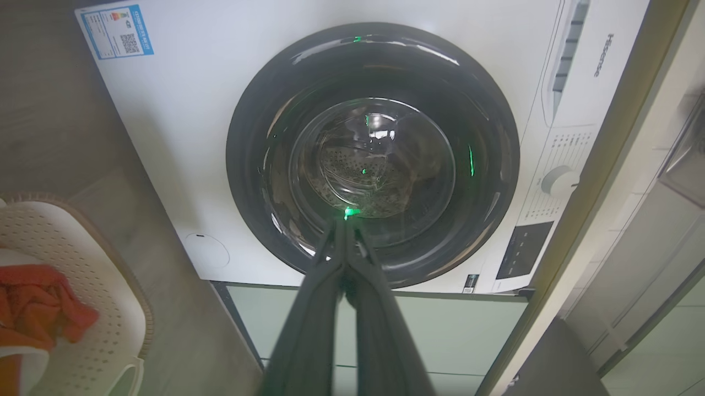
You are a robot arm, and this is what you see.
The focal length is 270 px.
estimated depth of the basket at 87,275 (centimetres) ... 35.9
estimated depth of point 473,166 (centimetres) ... 42.3
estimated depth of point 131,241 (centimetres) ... 53.1
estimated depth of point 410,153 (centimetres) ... 45.9
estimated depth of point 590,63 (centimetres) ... 34.1
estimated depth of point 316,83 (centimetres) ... 39.0
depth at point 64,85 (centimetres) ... 40.4
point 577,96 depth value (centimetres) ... 36.5
